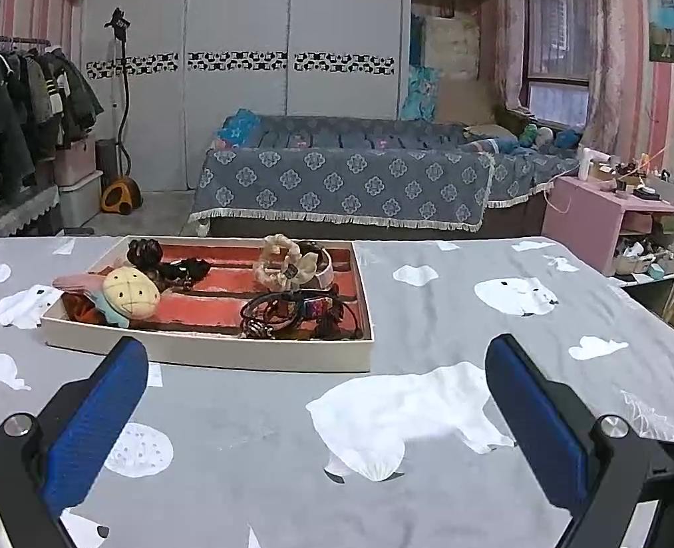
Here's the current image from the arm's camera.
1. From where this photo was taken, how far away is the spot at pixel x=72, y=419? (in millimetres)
Approximately 68 mm.
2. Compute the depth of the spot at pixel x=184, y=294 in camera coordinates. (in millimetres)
It's roughly 475 mm from the lens.
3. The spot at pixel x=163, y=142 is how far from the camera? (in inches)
I'd estimate 131.2 in.
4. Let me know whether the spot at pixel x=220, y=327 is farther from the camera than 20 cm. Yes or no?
Yes.
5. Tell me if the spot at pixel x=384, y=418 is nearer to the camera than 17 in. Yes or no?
Yes.
